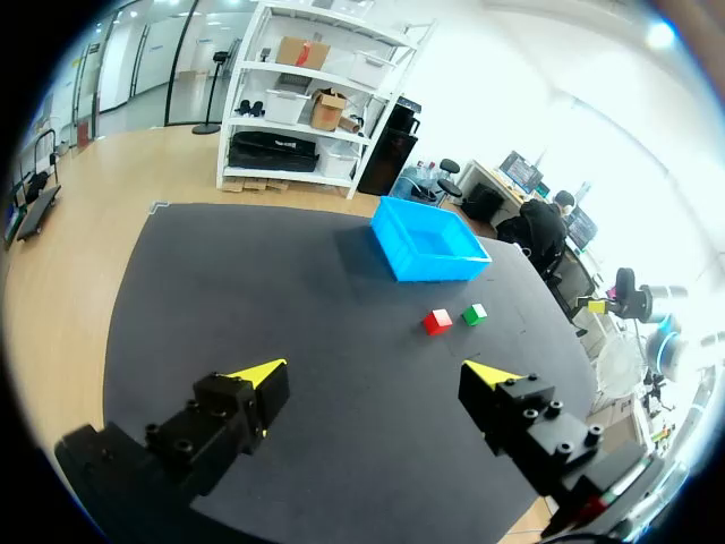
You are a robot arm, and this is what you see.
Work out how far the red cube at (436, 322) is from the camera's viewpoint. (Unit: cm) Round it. roughly 35 cm
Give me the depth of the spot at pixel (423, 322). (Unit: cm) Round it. roughly 38 cm
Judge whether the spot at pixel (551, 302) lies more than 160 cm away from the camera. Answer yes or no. no
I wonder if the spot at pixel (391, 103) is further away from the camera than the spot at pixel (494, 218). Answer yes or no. no
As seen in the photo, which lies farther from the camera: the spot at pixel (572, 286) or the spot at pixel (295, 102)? the spot at pixel (572, 286)
